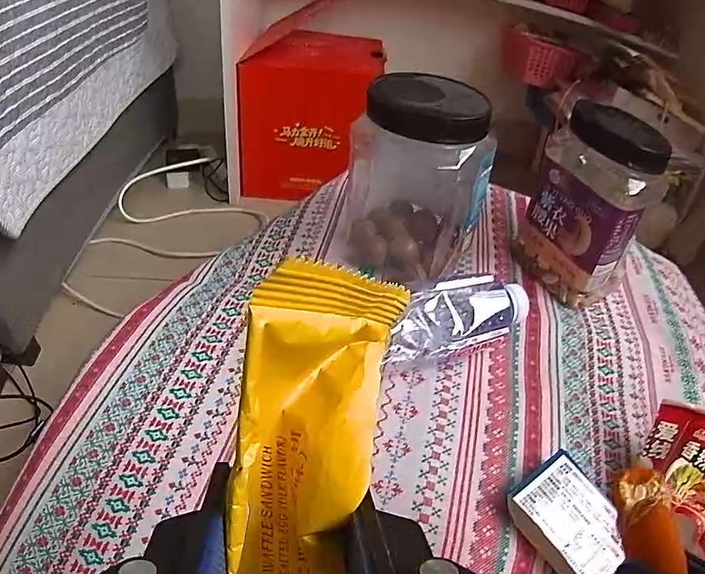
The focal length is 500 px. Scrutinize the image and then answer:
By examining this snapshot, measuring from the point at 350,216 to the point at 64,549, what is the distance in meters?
0.323

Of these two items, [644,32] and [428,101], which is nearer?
[428,101]

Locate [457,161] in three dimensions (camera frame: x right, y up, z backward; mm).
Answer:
(75, 90, -340)

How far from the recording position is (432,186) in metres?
0.354

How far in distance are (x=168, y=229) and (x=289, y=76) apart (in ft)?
1.184

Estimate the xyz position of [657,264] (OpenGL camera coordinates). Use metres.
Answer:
(0.367, 0.039, -0.513)

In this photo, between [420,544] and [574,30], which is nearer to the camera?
[420,544]

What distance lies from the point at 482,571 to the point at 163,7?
3.566ft

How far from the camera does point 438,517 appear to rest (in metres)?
0.268

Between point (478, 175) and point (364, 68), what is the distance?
584 millimetres

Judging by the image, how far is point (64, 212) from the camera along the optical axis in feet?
2.200

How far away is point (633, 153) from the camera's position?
0.335 meters

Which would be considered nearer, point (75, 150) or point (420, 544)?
point (420, 544)

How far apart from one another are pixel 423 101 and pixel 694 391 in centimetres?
33.3

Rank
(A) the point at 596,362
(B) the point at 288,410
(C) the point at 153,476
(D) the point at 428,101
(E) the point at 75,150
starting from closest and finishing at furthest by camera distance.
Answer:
(B) the point at 288,410 → (C) the point at 153,476 → (D) the point at 428,101 → (A) the point at 596,362 → (E) the point at 75,150

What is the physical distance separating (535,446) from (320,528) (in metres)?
0.267

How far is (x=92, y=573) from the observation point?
21.3 cm

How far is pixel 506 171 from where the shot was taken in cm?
119.3

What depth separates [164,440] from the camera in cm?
28.6

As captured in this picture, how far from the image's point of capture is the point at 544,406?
344mm

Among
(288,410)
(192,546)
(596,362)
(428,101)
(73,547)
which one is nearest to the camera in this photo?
(192,546)

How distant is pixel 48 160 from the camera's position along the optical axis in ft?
1.927

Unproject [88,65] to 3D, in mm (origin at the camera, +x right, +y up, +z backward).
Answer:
(-395, 365, -646)
